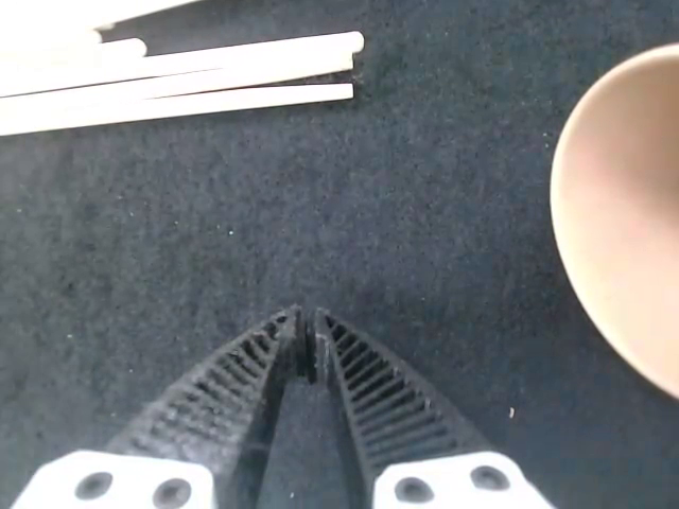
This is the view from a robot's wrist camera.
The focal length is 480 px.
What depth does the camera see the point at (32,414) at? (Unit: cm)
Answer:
14.5 centimeters
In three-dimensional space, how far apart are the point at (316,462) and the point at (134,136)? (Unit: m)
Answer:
0.111 meters
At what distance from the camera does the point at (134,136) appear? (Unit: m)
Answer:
0.151 meters
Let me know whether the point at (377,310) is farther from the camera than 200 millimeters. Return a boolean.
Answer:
false
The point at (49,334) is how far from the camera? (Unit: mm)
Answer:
148 millimeters
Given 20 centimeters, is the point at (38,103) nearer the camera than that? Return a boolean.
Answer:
true
